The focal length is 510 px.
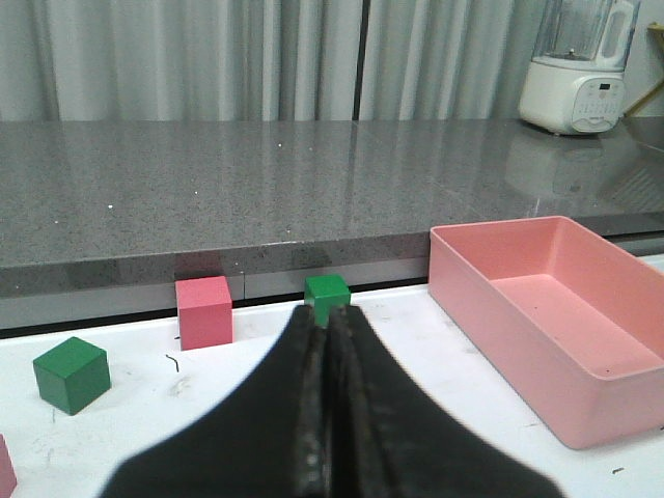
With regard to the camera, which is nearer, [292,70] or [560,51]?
[292,70]

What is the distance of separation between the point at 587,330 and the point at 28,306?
0.70m

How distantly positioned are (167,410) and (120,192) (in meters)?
0.37

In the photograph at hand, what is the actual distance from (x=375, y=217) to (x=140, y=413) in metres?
0.40

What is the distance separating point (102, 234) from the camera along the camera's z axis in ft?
2.10

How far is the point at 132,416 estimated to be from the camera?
0.51 meters

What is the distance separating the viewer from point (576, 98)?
1232 mm

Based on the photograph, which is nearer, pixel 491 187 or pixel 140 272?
pixel 140 272

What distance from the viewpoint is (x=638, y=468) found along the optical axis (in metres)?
0.49

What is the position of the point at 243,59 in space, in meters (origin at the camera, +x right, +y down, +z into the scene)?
(-0.203, -0.376, 1.156)

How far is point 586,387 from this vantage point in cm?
46.8

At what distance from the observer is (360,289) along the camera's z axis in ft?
2.41

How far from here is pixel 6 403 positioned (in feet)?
1.67

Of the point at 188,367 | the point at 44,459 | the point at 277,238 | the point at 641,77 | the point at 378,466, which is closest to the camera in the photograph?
the point at 378,466

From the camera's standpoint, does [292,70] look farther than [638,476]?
Yes

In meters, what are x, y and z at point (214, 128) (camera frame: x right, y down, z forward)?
(-0.258, -0.213, 1.107)

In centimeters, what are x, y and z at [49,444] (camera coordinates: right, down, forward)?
(-26.0, 20.0, 47.0)

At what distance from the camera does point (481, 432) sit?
0.52 metres

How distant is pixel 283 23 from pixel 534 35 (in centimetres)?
69.6

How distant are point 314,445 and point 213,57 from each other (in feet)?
3.77

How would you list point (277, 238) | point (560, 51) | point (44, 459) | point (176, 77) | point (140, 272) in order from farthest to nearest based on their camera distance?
point (560, 51) > point (176, 77) > point (277, 238) > point (140, 272) > point (44, 459)

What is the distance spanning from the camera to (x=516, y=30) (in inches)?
53.46

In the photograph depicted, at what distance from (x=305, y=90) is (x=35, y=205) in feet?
2.22
